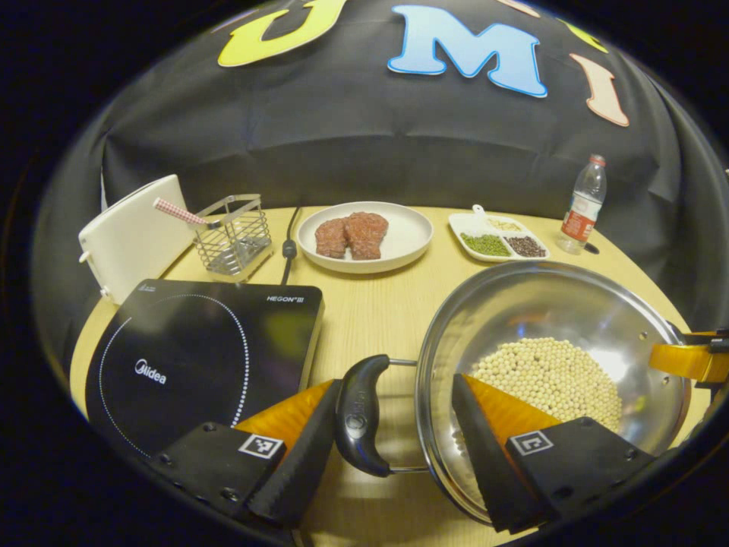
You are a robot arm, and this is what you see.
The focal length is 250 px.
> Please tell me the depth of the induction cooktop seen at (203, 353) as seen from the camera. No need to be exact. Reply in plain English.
I'd say 16 centimetres.
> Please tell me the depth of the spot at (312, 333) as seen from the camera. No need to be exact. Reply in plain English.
I'd say 18 centimetres.
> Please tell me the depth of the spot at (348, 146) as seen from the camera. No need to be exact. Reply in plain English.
I'd say 44 centimetres.
